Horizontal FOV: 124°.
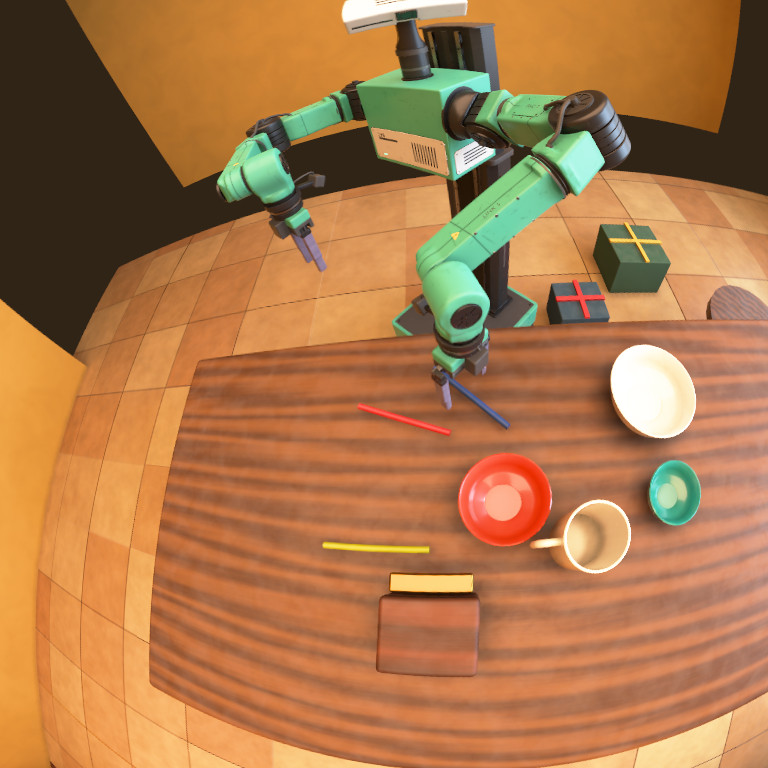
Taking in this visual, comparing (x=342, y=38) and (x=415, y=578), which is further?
(x=342, y=38)

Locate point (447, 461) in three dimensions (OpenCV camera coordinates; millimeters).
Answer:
(108, 132, 590)

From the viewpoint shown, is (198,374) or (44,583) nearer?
(198,374)

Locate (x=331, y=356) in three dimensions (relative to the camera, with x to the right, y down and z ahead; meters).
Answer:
(-0.112, -0.059, 0.751)

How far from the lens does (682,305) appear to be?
1.336m

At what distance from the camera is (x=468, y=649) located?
369mm

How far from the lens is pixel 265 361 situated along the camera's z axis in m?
0.790

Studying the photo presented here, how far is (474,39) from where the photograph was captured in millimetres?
470

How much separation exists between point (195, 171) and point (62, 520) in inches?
153.89

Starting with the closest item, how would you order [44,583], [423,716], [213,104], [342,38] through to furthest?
[423,716] < [44,583] < [342,38] < [213,104]

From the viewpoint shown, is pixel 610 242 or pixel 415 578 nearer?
pixel 415 578

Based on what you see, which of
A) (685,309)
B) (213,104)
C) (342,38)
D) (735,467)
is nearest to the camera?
(735,467)

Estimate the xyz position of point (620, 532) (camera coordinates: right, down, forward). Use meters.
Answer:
(0.332, 0.209, 0.393)

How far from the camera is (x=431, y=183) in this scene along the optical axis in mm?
2179

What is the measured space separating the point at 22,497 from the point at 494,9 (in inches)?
212.57

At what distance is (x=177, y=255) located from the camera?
2.603 m

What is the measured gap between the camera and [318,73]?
2.435 m

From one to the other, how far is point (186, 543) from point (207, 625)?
0.181m

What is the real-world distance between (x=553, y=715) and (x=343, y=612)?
0.400 m

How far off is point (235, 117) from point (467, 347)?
3.994 m

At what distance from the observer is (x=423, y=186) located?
2.178 meters

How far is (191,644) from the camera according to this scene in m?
0.512

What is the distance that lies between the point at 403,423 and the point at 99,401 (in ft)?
8.238
